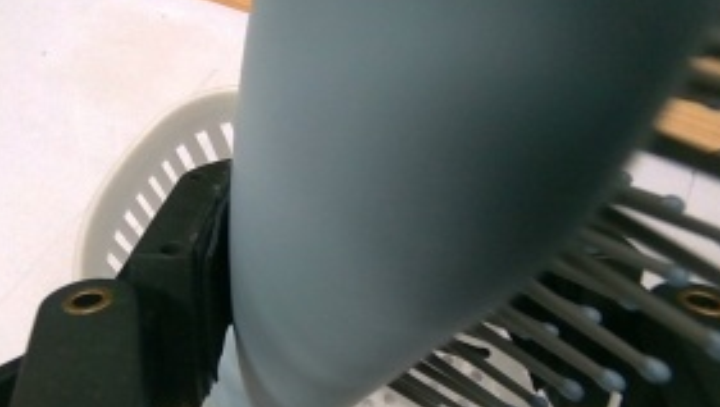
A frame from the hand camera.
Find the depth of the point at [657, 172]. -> Roughly 10.3 inches.
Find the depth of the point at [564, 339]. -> Roughly 3.1 inches.
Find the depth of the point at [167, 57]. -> Roughly 12.5 inches.
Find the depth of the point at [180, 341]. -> Roughly 3.0 inches.
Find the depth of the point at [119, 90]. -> Roughly 12.0 inches.
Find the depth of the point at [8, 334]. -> Roughly 8.9 inches.
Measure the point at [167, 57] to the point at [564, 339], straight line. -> Just about 11.7 inches.
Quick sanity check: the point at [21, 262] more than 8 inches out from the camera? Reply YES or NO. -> YES
